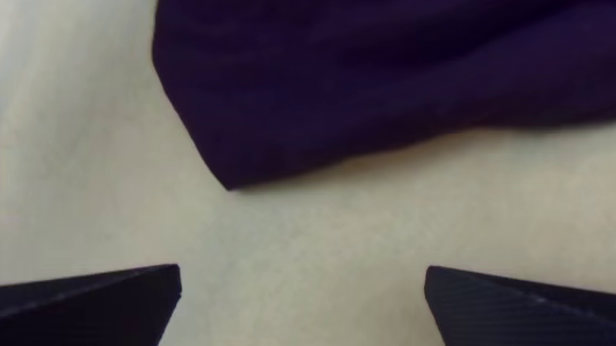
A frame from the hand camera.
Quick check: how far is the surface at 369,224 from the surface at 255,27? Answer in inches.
Roughly 4.4 inches
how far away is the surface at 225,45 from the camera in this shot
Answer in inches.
Roughly 7.6 inches
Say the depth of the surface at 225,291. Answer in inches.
Roughly 7.4 inches
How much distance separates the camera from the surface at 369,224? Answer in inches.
Roughly 6.6 inches
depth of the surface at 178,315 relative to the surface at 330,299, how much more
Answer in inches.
Roughly 1.1 inches
